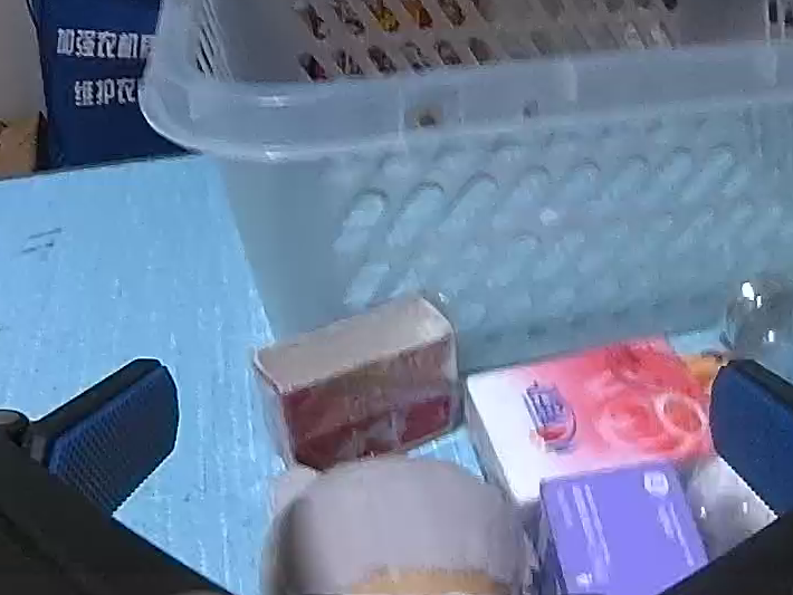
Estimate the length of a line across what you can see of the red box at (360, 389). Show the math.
Physical size ≈ 6.0 cm
Endpoints: (269, 422), (456, 356)
Apparent size = √((456 − 269)² + (422 − 356)²) = 198 px
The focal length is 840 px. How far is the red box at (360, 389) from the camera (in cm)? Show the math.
Distance = focal length × physical size / apparent size = 840 × 6.0 / 198 = 25.5 cm
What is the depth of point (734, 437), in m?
0.131
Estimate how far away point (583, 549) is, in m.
0.195
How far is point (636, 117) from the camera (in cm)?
22.1
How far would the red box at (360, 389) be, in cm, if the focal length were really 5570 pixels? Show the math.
Distance = focal length × physical size / apparent size = 5570 × 6.0 / 198 = 168.8 cm
